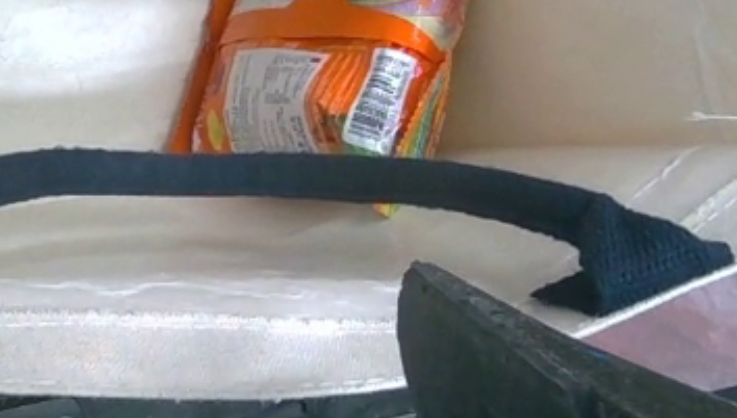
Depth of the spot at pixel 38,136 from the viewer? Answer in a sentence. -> The camera sees the spot at pixel 38,136 at a depth of 0.387 metres.
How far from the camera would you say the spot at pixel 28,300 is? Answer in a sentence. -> The distance from the camera to the spot at pixel 28,300 is 0.173 metres.
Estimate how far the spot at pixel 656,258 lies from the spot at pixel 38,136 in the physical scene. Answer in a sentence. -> A string stretched from the spot at pixel 38,136 to the spot at pixel 656,258 would measure 0.274 metres.
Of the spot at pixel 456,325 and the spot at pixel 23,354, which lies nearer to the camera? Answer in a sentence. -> Of the spot at pixel 456,325 and the spot at pixel 23,354, nearest the camera position is the spot at pixel 456,325.
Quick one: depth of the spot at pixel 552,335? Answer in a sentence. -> The z-distance from the camera to the spot at pixel 552,335 is 0.117 metres.
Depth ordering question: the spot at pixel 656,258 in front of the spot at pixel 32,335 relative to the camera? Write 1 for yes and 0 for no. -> 0
